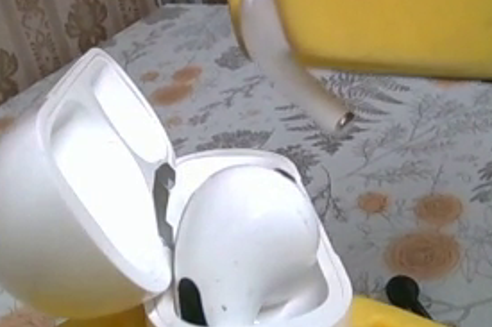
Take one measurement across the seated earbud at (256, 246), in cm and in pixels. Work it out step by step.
Real size ≈ 1.4 cm
Endpoints: (176, 246), (317, 246)
Size in the image = 317 - 176 = 141 px
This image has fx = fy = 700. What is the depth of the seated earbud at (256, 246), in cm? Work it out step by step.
Distance = focal length × real size / size in the image = 700 × 1.4 / 141 = 7.0 cm
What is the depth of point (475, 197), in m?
0.405
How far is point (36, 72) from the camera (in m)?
0.736
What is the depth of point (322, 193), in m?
0.439
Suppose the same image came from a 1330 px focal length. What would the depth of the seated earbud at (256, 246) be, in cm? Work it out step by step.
Distance = focal length × real size / size in the image = 1330 × 1.4 / 141 = 13.2 cm
